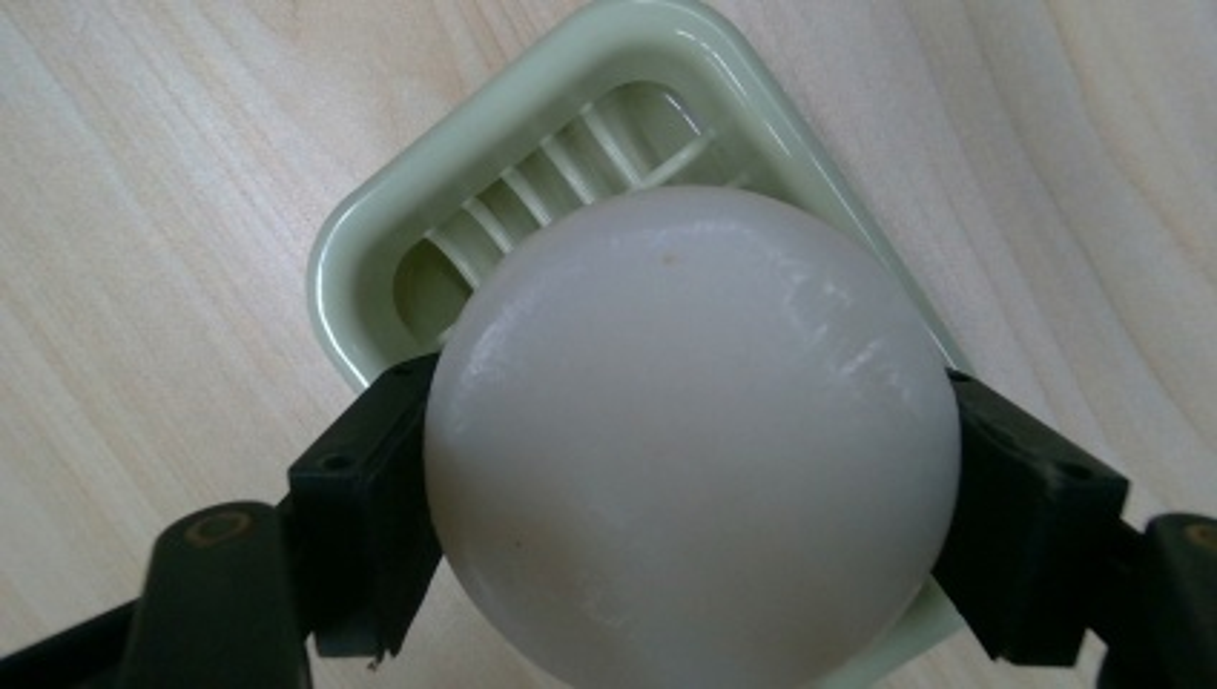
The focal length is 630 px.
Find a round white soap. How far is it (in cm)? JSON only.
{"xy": [696, 423], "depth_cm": 6.9}
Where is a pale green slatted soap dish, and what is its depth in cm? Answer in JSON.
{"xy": [641, 104], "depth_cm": 10.9}
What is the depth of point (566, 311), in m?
0.069
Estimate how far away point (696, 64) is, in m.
0.092
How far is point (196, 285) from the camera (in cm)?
13.4
